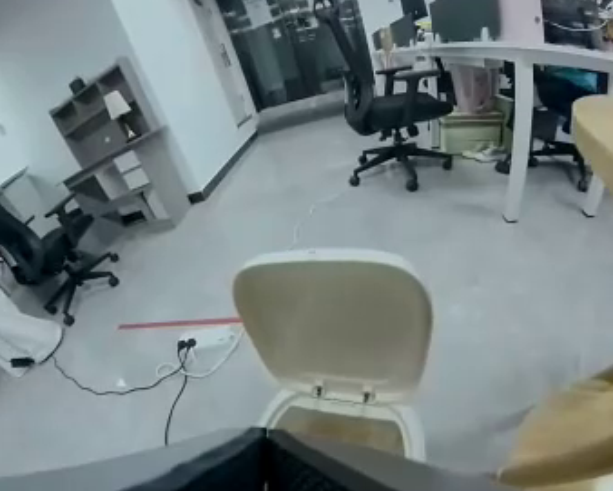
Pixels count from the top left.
(1) I want to know how far the bin @ 340,330 is from the camera.
Solution: I'd estimate 25.0 cm.
(2) depth from camera for the point at 176,424
Solution: Maybe 67.8 cm.
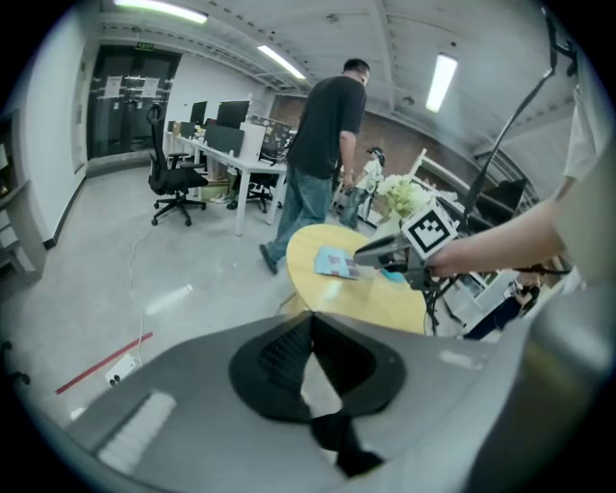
(3) I want to know how far the bystander @ 322,144 is from the camera.
Solution: I'd estimate 77.6 cm.
(4) depth from camera for the point at 266,176
Solution: Maybe 182.1 cm.
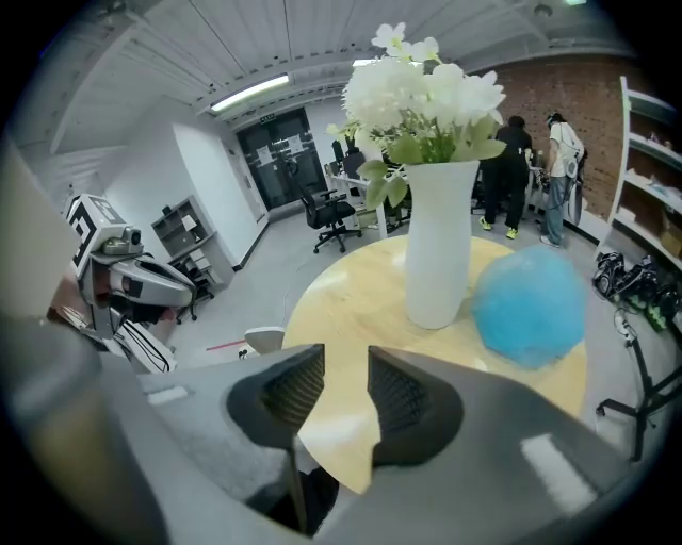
(5) I want to know how far the point at 260,163 is from the camera.
Solution: I'd estimate 324.8 cm.
(6) depth from camera for the table @ 351,298
Solution: Maybe 34.3 cm.
